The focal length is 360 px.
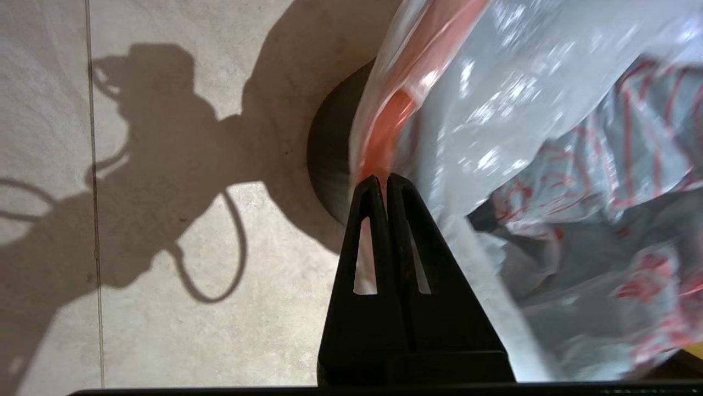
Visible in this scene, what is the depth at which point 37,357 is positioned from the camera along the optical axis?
34.8 centimetres

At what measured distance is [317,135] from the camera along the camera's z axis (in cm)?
38.6

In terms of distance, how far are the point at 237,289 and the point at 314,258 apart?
94mm

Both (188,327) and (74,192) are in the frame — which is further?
(188,327)

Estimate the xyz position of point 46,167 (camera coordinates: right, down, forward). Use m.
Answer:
(-0.274, -0.030, 0.321)

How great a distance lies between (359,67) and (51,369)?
44.5 centimetres

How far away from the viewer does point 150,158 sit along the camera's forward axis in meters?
0.347

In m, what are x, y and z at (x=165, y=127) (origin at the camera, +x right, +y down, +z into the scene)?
(-0.181, -0.071, 0.346)

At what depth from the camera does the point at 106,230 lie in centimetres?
34.7

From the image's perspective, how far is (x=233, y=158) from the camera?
374mm

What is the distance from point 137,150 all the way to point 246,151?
101mm

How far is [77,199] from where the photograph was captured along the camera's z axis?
333mm

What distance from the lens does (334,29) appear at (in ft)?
1.260

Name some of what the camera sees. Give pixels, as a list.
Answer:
- round black bin [329,165]

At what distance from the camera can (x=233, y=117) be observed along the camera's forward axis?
36.6 cm

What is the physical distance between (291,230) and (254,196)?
0.057 meters

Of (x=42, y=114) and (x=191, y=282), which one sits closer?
(x=42, y=114)
